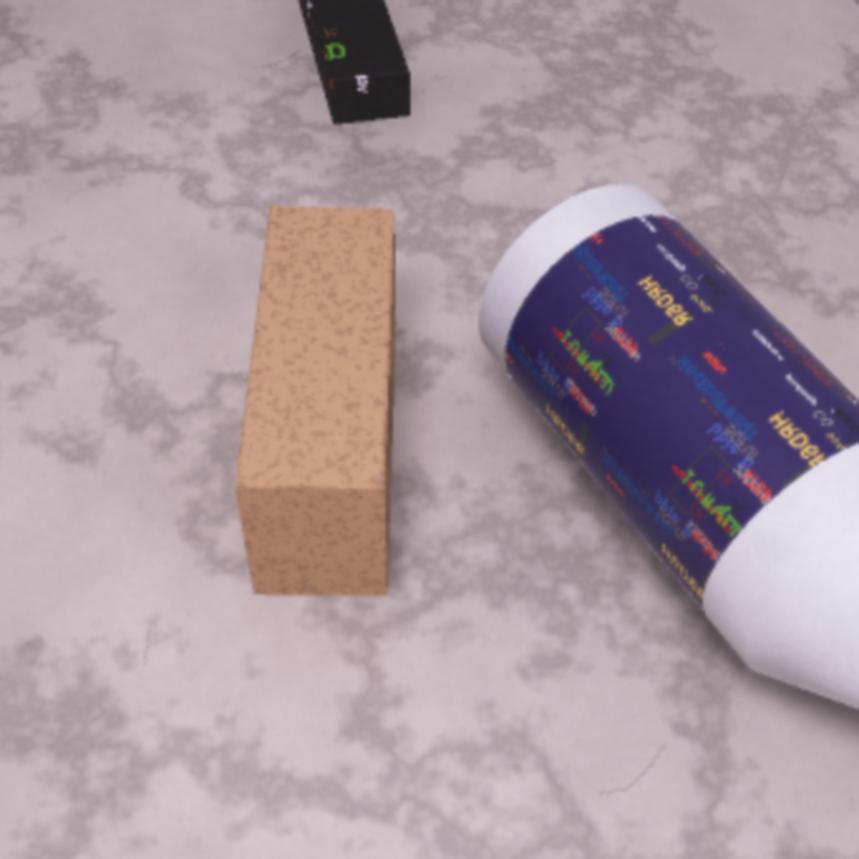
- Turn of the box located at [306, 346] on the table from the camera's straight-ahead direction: 0°
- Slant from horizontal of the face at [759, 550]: 53°
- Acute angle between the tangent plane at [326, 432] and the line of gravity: 90°
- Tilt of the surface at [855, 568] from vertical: 50°
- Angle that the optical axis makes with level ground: 51°
